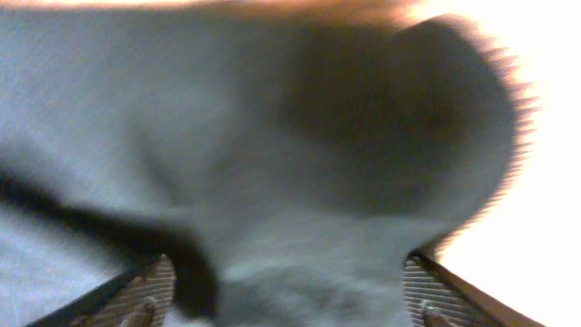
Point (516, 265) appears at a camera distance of 5.5 inches.
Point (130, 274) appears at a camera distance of 2.9 inches.
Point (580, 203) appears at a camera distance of 4.6 inches.
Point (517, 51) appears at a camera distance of 3.4 inches.
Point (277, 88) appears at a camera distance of 3.6 inches.
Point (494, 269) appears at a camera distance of 5.5 inches.
